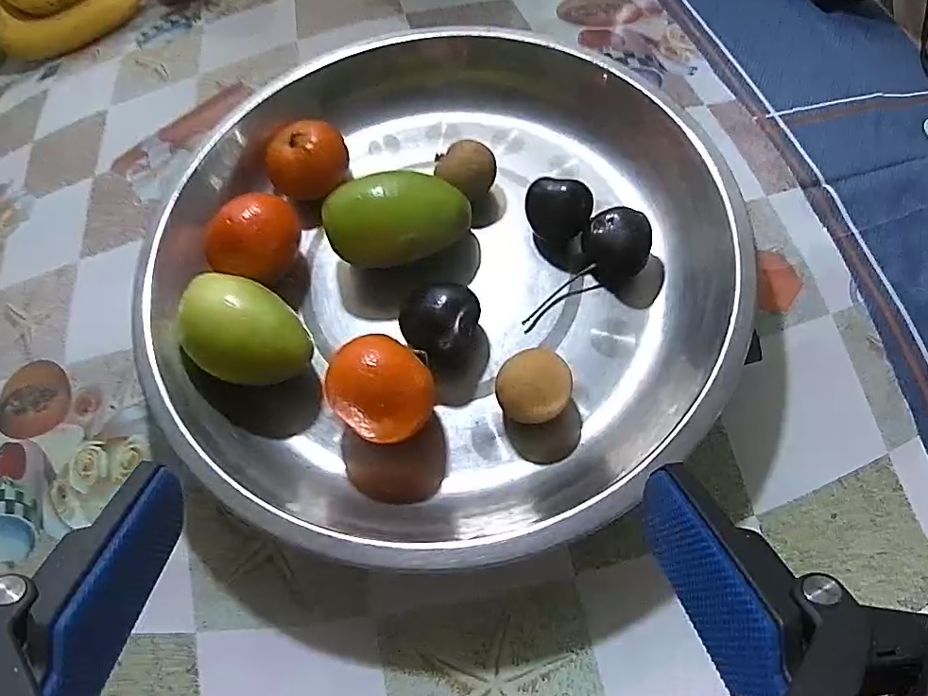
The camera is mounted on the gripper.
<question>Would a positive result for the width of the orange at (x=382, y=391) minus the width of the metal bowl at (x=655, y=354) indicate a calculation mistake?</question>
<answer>yes</answer>
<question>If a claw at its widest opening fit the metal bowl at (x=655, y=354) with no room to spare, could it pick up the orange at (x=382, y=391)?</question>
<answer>yes</answer>
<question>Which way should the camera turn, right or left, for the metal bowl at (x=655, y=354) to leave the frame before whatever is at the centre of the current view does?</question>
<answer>left</answer>
